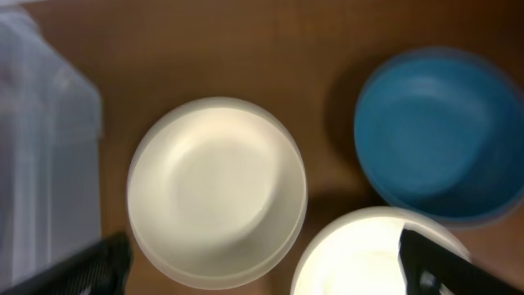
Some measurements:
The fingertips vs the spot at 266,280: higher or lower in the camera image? The fingertips are higher in the camera image.
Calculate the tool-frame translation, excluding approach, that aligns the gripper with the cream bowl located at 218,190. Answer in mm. It's 55 millimeters left and 124 millimeters down.
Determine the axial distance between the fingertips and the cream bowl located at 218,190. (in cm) Roughly 21.8 centimeters ahead of the tips.
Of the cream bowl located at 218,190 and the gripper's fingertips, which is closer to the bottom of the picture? The gripper's fingertips are nearer the bottom of the picture than the cream bowl located at 218,190.
